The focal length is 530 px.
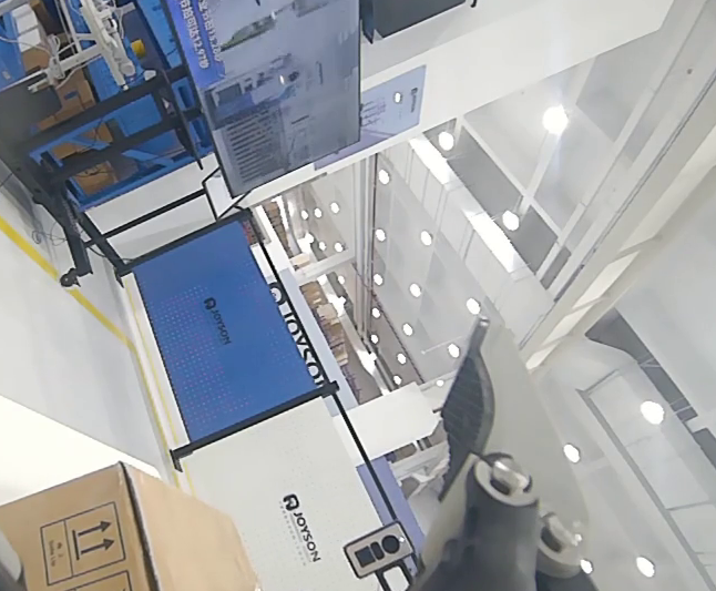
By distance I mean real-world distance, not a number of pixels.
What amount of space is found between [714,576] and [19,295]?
710.5 cm

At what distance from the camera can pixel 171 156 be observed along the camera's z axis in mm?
3160

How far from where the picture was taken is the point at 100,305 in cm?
304.8

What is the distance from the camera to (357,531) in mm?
3005

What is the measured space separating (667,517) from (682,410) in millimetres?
1276

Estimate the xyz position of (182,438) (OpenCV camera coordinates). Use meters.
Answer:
(-1.105, 0.924, 3.253)

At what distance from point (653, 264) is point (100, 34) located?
5.381m

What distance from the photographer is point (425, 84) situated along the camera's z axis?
12.201 ft

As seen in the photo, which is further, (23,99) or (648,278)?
(648,278)

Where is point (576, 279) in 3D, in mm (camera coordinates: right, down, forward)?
(2119, -150, 5889)

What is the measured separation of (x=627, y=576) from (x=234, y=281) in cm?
630.1

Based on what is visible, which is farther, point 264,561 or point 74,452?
point 264,561

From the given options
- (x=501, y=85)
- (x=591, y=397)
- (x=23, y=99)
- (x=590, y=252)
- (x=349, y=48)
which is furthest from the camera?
(x=591, y=397)

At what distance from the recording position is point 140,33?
2964 millimetres

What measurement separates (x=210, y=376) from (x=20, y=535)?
10.706 ft

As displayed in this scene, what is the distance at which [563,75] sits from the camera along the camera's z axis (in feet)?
16.328

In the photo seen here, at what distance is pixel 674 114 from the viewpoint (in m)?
4.721

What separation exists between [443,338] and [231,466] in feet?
13.360

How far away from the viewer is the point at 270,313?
11.776ft

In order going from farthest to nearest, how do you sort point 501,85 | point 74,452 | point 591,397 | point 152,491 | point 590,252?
point 591,397, point 590,252, point 501,85, point 74,452, point 152,491

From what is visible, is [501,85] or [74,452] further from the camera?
[501,85]

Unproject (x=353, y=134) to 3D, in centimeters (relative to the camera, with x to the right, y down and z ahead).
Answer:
(-3.1, -92.2, 314.7)

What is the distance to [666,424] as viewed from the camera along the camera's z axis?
625.8 centimetres
